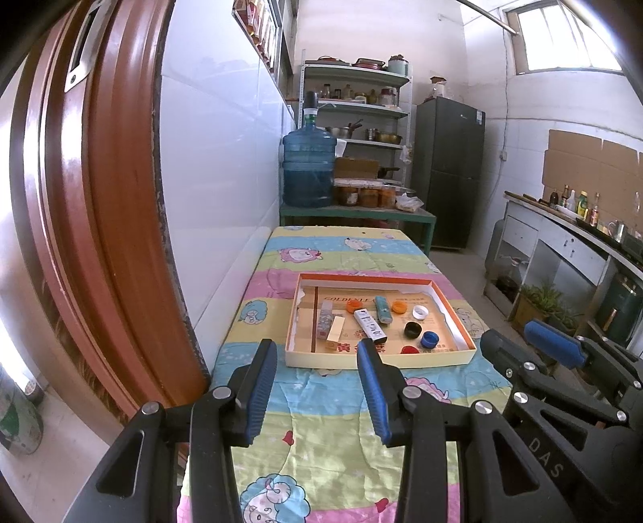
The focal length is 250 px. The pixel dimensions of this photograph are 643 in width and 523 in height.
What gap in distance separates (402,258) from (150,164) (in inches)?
26.02

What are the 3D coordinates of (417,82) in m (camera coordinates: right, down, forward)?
(1.011, -2.026, 1.763)

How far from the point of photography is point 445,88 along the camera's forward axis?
1.64 meters

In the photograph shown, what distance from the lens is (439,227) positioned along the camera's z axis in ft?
6.98

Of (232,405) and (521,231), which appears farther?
(521,231)

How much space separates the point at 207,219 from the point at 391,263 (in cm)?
49.4

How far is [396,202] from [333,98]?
155.3 centimetres

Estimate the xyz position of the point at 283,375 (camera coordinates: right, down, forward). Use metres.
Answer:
(-0.049, 0.132, 0.325)

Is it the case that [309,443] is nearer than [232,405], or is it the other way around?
[232,405]

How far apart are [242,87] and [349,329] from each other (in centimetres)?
52.7

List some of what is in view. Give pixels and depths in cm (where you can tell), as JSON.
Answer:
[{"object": "shallow box", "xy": [395, 363]}, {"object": "remote", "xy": [370, 325], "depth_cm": 40.5}]

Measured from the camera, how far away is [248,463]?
0.21 meters

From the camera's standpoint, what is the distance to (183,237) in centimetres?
25.5

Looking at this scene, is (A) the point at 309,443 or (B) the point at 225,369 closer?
(A) the point at 309,443

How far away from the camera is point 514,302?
46.63 inches

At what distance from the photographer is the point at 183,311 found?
10.25 inches

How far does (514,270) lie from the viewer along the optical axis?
129.1 centimetres

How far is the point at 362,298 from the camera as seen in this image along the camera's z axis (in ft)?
1.63
